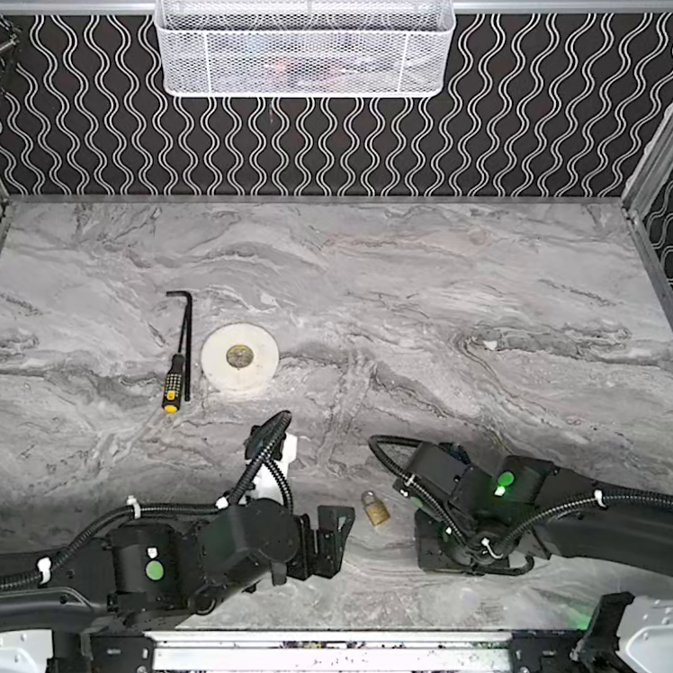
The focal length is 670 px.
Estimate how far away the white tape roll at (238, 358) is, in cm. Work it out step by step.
Actual size ~ 11.3 cm
Opposite edges: (213, 333), (264, 384)
Size in the image = sqrt((264 - 213)**2 + (384 - 333)**2) = 72 px
Distance from the camera = focal length * actual size / size in the image = 670 * 11.3 / 72 = 105.2 cm
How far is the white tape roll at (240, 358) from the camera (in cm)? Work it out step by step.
Actual size ~ 11.2 cm
Opposite edges: (215, 384), (266, 332)
Size in the image = sqrt((266 - 215)**2 + (384 - 332)**2) = 73 px
Distance from the camera = focal length * actual size / size in the image = 670 * 11.2 / 73 = 102.8 cm
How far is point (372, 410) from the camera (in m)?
0.966
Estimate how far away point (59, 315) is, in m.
1.068
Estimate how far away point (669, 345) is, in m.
1.031
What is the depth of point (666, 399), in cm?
97.5
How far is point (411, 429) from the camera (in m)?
0.949
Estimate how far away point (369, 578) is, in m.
0.824
